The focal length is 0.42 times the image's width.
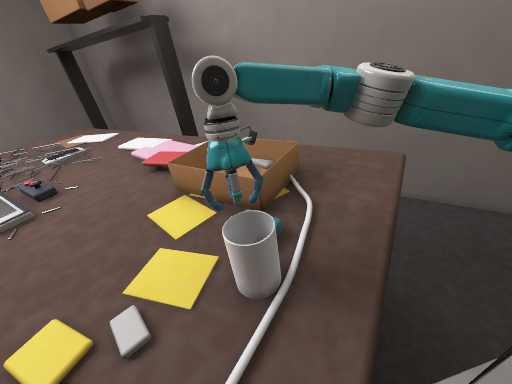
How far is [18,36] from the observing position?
2.619m

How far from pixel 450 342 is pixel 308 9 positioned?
204.1 centimetres

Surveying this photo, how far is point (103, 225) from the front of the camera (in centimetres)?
75.8

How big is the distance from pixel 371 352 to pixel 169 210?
66.2 cm

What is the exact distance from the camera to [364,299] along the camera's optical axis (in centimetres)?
42.8

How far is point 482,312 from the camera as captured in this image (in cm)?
105.3

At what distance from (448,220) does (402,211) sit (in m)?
0.273

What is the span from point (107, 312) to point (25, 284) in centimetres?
29.3

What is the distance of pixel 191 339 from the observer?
0.408 meters

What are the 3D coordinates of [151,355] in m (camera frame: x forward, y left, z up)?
(0.394, 0.183, -0.286)

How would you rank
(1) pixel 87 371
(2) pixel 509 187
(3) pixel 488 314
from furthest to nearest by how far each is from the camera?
(2) pixel 509 187 > (3) pixel 488 314 > (1) pixel 87 371

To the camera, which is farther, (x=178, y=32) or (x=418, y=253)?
(x=178, y=32)

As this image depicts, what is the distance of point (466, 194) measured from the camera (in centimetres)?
161.9

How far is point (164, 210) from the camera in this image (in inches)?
30.58

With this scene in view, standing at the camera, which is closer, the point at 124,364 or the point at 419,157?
the point at 124,364

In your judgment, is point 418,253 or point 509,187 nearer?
point 418,253

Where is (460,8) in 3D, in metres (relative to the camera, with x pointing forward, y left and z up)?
(1.202, -1.089, 0.977)

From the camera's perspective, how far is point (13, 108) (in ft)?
8.818

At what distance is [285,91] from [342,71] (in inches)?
4.07

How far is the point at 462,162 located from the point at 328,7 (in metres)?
1.376

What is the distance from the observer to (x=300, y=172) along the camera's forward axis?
88.9 centimetres

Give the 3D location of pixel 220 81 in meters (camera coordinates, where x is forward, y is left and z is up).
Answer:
(0.330, 0.052, 0.161)

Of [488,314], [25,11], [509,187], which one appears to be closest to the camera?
[488,314]
